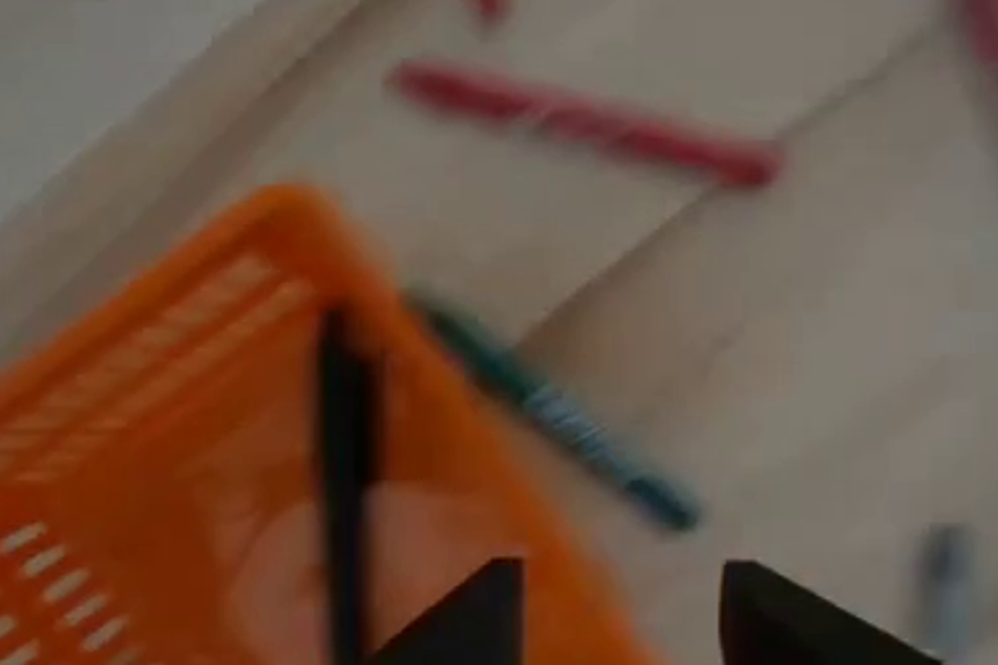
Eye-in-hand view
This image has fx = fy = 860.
**Question:** If image x increased to the left instead, would the x of the black pen @ (341, 476) minus the x of the green pen @ (555, 415) be positive or negative?
**Answer:** positive

**Question:** If you cut the photo vertically between the green pen @ (555, 415) and the black pen @ (341, 476), would the black pen @ (341, 476) be on the left-hand piece?
**Answer:** yes

**Question:** If you counted objects on each side of the photo's vertical midline, which side's count, left or right, would include the orange bin @ (75, 544)?
**Answer:** left

